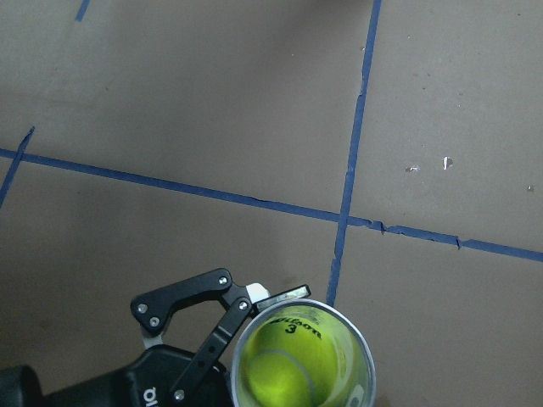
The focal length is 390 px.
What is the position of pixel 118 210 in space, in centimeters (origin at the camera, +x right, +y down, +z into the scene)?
(-17.8, 1.0, 45.2)

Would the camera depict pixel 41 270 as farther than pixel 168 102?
No

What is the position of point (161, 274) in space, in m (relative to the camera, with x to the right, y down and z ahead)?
(-0.121, 0.079, 0.429)

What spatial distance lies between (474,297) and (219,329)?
0.30m

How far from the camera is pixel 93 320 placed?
41.6 cm

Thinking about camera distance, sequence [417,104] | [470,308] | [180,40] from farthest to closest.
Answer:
[180,40], [417,104], [470,308]

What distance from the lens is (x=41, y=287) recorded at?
16.86 inches

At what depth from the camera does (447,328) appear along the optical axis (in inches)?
15.88

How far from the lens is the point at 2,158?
1.560 ft

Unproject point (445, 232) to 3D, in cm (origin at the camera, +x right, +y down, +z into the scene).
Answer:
(19.1, 3.4, 43.3)

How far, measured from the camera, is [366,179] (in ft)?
1.49

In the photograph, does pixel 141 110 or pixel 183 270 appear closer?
pixel 183 270

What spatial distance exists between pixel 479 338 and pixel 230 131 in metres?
0.36

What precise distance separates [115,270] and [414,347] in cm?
32.7

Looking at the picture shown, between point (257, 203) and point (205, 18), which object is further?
point (205, 18)

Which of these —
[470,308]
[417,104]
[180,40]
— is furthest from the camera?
[180,40]

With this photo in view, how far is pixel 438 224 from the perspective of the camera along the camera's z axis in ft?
1.43

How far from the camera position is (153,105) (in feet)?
1.61

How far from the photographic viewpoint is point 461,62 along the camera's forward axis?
49.6 cm

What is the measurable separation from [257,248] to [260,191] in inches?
2.66

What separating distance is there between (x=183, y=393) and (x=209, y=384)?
1.5 cm

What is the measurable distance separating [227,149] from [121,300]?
0.21 meters

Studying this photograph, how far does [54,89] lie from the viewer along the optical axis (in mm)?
503
